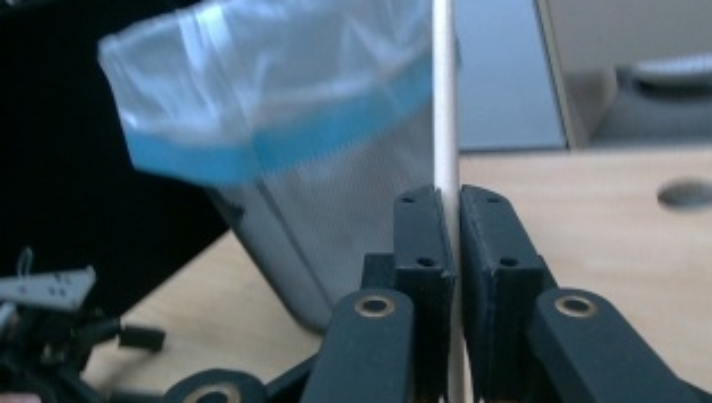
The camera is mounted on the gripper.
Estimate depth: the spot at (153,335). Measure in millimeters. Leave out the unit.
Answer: 512
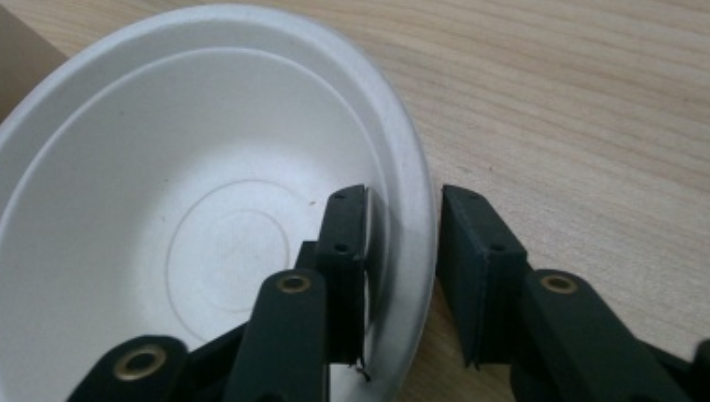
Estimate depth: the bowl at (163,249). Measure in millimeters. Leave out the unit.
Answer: 148
